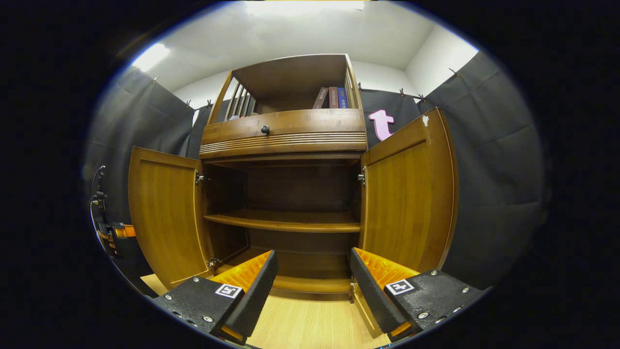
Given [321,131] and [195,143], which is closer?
[321,131]

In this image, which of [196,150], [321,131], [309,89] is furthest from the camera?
[196,150]

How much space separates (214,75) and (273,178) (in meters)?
2.405

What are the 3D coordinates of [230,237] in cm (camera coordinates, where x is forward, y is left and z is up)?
(63.4, 39.8, -33.0)

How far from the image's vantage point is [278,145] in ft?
1.463

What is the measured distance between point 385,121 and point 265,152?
974 mm

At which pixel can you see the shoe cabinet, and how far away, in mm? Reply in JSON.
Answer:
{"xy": [283, 193], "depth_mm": 809}

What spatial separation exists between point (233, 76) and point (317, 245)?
119.6 centimetres

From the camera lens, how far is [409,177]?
0.201 meters

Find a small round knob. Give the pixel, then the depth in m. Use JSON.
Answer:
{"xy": [265, 129], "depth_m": 0.438}

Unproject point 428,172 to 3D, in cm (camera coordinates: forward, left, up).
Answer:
(15.0, -14.3, 0.8)

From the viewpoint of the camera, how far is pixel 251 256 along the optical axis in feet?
2.192

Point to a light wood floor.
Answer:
[310, 325]

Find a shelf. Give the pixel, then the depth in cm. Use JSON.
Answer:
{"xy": [283, 220], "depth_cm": 51.7}

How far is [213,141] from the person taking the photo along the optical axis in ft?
1.569

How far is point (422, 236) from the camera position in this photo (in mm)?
150

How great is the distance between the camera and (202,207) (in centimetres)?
46.8

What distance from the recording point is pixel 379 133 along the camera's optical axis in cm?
99.6

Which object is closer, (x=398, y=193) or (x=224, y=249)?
(x=398, y=193)

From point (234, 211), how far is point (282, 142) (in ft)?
1.492

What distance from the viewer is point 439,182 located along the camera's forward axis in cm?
13.1
